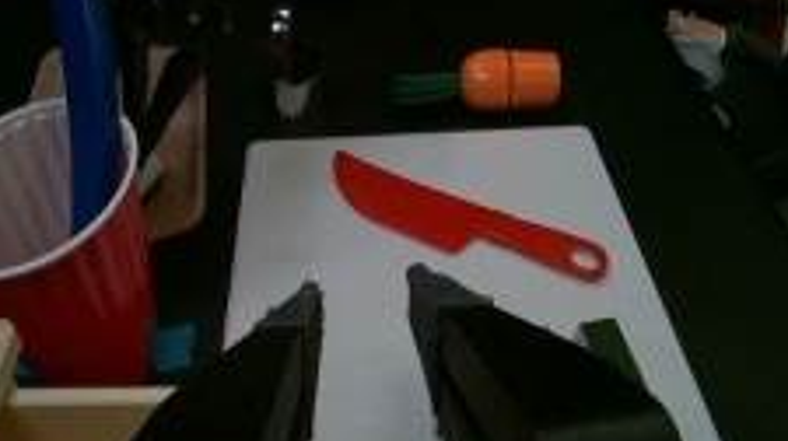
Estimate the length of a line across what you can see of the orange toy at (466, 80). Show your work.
Real size ≈ 11.8 cm
Edge pixels: (397, 80), (558, 80)
Apparent size = 558 − 397 = 161 px
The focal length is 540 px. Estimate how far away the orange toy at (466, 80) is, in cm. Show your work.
Depth = focal length × real size / apparent size = 540 × 11.8 / 161 = 39.6 cm
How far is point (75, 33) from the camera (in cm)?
24.8
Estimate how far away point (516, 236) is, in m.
0.336
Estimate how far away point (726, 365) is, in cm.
28.8
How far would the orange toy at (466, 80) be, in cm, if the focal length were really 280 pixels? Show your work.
Depth = focal length × real size / apparent size = 280 × 11.8 / 161 = 20.5 cm
